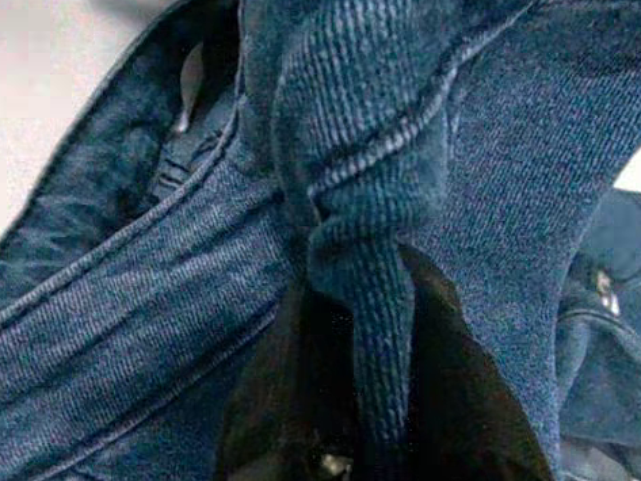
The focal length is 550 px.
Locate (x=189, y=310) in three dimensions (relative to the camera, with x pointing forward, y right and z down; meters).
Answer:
(0.104, -0.025, 0.013)

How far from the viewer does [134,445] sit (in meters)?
0.108

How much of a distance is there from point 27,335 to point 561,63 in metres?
0.109

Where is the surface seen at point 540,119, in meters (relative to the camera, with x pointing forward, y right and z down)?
(0.105, 0.043, -0.023)

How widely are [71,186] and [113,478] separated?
83 mm

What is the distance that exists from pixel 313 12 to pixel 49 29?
0.139 meters

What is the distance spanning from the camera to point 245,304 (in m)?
0.107

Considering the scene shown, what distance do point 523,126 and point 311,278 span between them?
2.29 inches

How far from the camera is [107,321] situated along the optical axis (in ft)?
0.332

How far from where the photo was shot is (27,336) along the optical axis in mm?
100

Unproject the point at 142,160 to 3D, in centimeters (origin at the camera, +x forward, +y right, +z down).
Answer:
(17.4, -5.7, -2.6)

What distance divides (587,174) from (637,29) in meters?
0.030

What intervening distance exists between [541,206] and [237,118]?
6.5 cm

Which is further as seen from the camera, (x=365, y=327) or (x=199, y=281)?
(x=199, y=281)

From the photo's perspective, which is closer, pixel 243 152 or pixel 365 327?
pixel 365 327

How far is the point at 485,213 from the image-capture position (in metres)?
0.113

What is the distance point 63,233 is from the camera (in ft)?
0.484

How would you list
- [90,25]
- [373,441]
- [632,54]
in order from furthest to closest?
[90,25]
[632,54]
[373,441]

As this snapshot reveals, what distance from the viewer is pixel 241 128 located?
9.9 cm

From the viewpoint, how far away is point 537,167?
0.111 metres

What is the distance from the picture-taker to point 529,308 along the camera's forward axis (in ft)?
0.398

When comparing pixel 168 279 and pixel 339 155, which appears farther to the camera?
pixel 168 279

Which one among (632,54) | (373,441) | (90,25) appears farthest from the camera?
(90,25)
